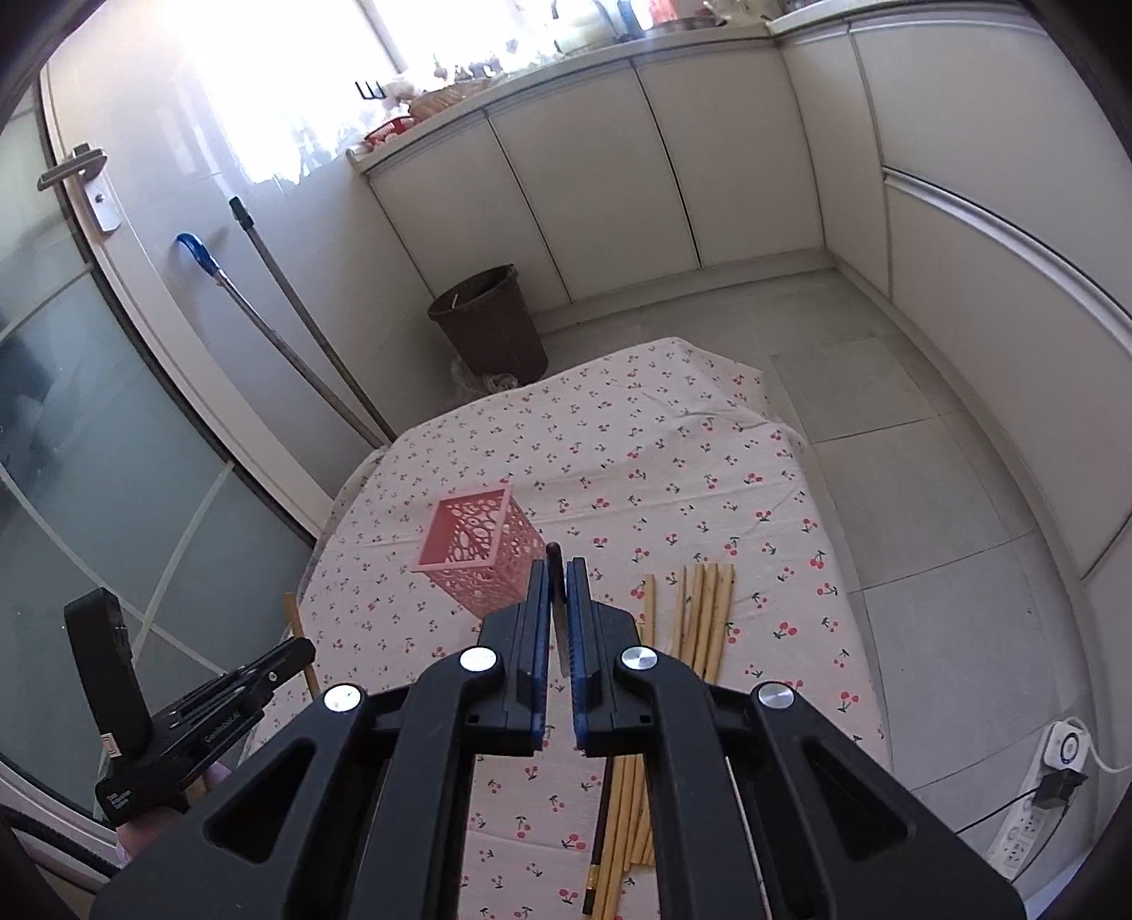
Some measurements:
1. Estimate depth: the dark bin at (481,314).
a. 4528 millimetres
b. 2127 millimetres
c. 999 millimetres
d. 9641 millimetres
c
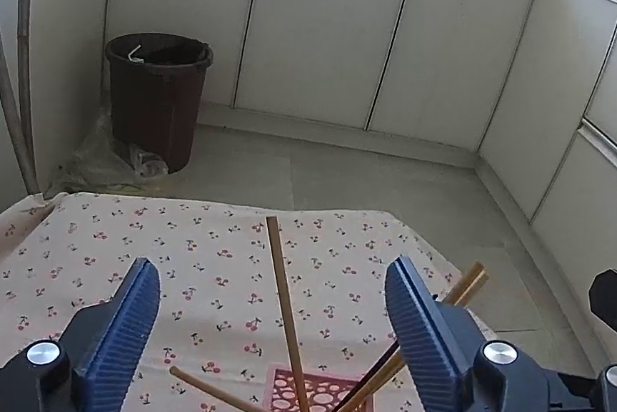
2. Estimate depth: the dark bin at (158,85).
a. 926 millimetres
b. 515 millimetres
a
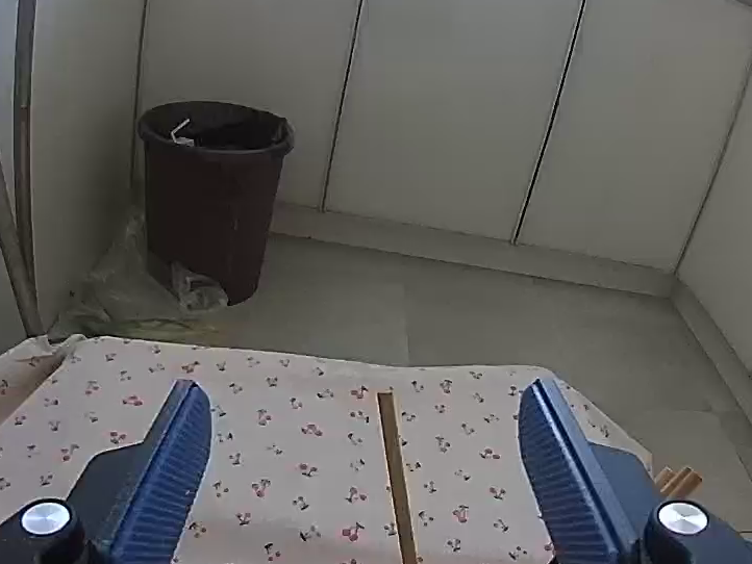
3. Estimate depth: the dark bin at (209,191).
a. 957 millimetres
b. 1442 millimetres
a
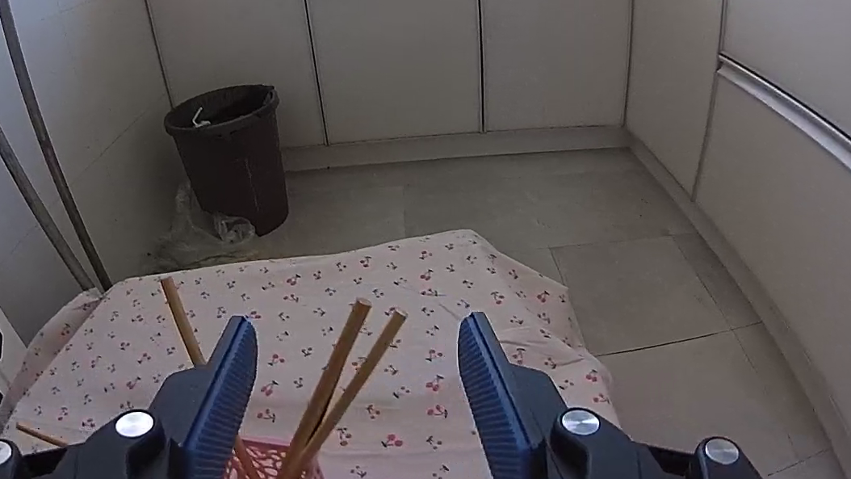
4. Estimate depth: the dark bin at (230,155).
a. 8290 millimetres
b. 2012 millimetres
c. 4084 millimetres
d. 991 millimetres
d
